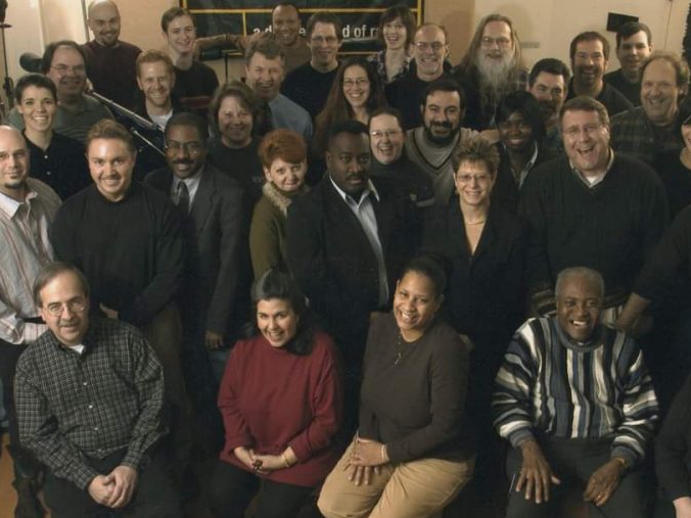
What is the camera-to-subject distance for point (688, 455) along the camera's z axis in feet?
8.09

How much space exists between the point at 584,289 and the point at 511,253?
402 mm

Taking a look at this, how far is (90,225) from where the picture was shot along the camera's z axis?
9.40 feet

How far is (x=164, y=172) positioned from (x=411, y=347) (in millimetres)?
1237

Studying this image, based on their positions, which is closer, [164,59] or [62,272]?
[62,272]

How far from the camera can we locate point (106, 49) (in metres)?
4.58

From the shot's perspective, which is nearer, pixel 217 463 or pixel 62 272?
pixel 62 272

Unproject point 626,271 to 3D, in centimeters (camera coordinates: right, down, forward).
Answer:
(106, 5, 302)

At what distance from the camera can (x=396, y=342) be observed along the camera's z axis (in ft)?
8.76

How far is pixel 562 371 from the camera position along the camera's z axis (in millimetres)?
2649

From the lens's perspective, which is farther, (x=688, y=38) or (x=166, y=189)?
(x=688, y=38)

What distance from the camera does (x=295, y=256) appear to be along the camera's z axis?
295cm

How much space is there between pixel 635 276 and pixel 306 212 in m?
1.28

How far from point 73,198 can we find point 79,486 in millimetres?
1000

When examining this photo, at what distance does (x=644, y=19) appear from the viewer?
5.29 metres

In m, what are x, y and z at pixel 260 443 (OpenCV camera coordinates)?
(-0.30, 0.65, 2.85)

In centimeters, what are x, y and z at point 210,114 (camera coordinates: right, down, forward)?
(-59, -63, 354)

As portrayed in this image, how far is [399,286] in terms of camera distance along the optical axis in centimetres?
261

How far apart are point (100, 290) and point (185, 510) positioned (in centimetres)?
91

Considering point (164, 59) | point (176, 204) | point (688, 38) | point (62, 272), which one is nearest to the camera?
point (62, 272)

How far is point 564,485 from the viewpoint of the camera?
2.68m

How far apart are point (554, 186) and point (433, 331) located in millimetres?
810

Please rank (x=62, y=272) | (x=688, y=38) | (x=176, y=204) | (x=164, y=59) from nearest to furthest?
(x=62, y=272), (x=176, y=204), (x=164, y=59), (x=688, y=38)
